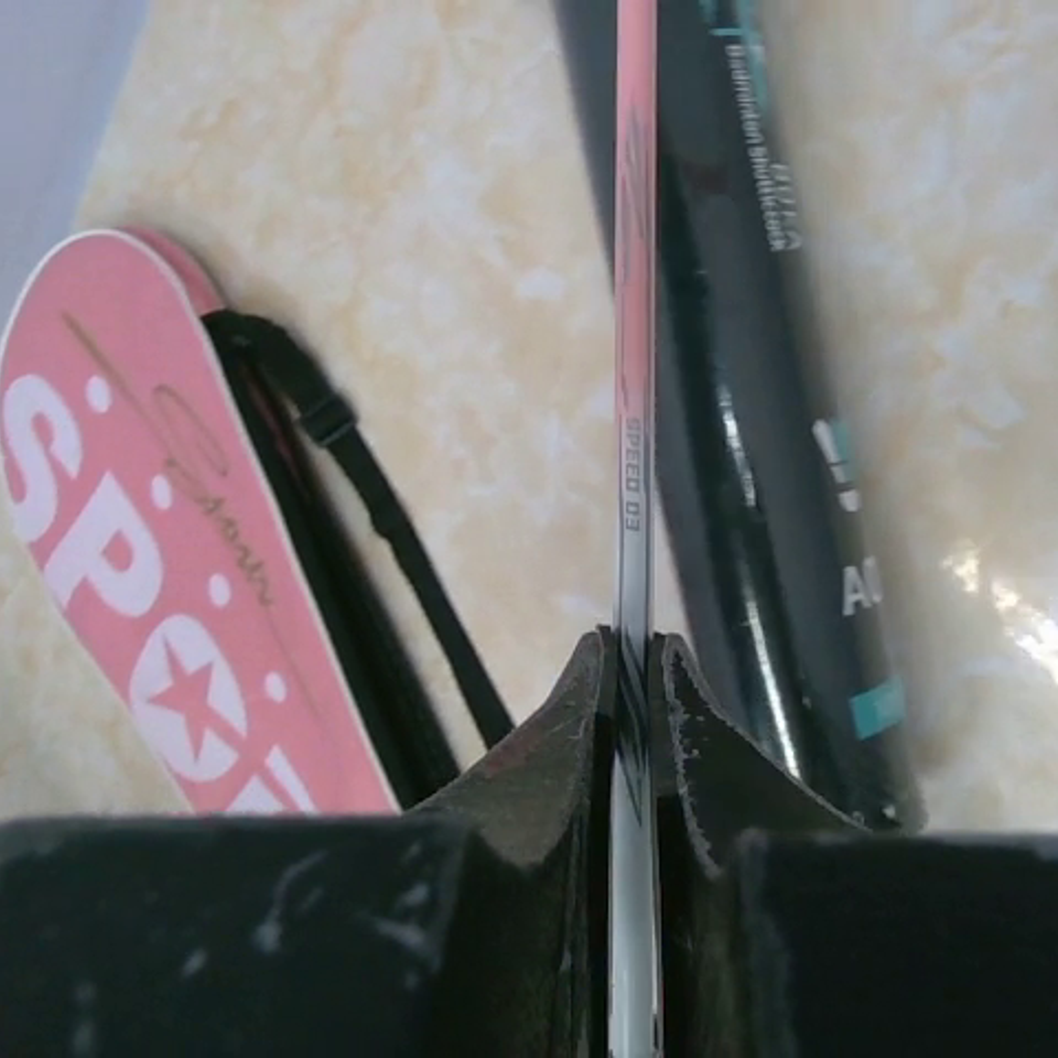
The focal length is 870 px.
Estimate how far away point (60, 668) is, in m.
0.58
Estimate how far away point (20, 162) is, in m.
0.48
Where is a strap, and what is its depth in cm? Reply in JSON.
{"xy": [325, 417], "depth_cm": 41.4}
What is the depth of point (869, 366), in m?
0.30
